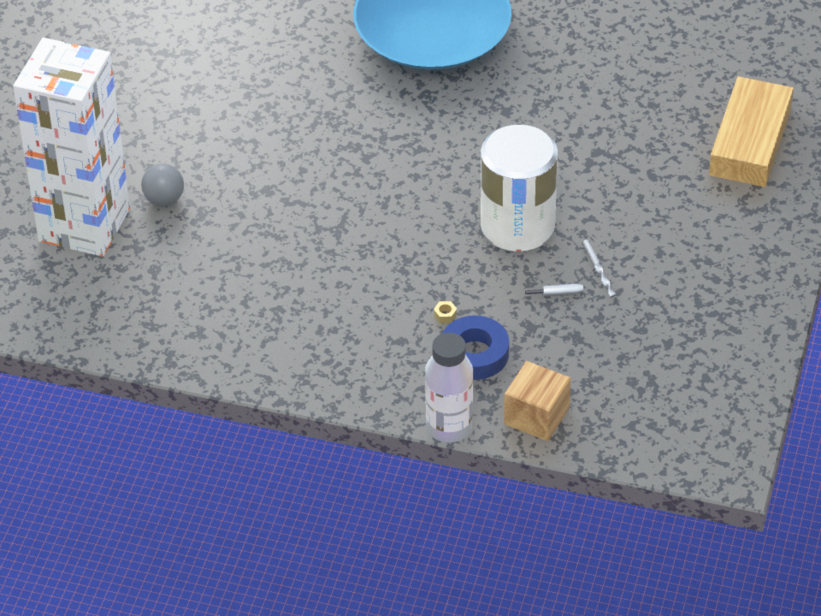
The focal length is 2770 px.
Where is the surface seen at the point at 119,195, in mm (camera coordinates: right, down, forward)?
(-288, -111, 2740)

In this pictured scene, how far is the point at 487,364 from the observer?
2.609 meters

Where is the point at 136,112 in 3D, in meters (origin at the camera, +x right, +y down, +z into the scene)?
(-0.285, -0.203, 2.874)

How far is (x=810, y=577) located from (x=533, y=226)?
2.959ft

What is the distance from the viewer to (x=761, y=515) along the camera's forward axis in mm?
2514

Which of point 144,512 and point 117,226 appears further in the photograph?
point 144,512

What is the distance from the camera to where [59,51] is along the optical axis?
262.4 cm

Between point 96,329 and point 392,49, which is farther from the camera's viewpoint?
point 392,49

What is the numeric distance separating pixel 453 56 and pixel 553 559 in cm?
78.8

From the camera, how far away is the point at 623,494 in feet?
8.356

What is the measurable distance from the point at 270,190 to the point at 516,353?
1.081ft

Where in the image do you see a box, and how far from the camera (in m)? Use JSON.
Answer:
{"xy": [73, 145], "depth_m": 2.629}

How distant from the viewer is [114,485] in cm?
352.7

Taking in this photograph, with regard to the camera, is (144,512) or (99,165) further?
(144,512)

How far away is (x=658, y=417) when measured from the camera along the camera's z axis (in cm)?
258.8

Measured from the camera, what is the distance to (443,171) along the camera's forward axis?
281.0 cm

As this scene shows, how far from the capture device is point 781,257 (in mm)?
2723

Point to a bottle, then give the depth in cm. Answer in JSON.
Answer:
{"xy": [449, 389], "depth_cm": 251.5}

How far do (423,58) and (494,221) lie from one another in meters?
0.283
